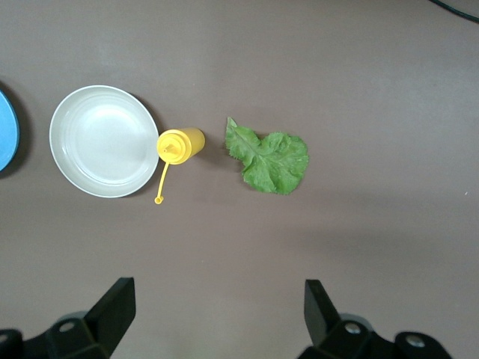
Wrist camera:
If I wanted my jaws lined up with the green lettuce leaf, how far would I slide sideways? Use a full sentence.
With respect to the gripper tips, the lateral displacement of the green lettuce leaf is 7.4 centimeters right.
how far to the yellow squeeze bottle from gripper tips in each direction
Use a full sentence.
To land the fingertips on the yellow squeeze bottle, translate the gripper 7.1 centimeters left, 8.0 centimeters up and 22.6 centimeters forward.
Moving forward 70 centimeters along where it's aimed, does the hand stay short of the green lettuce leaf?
no
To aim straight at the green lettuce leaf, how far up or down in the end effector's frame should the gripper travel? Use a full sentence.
The up/down move of the end effector in its own frame that lines it up with the green lettuce leaf is 5.4 centimeters up.
